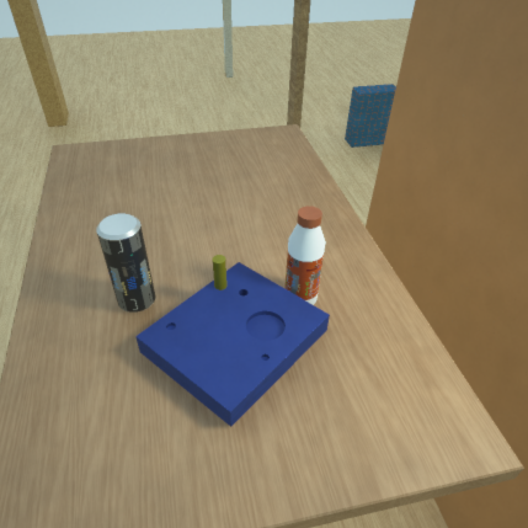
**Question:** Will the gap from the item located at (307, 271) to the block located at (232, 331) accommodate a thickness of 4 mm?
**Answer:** Yes

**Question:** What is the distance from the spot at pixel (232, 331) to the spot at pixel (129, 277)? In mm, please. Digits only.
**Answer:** 150

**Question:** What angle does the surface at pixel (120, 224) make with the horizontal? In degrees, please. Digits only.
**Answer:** 0

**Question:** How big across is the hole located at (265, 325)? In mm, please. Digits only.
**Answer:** 50

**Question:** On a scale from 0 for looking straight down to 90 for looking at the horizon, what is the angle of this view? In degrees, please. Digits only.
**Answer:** 49

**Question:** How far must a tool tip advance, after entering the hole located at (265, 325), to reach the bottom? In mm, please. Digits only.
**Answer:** 7

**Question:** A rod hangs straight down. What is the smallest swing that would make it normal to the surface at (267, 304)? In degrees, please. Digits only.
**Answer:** 1

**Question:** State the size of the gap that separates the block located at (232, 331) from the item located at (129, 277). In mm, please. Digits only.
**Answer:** 50

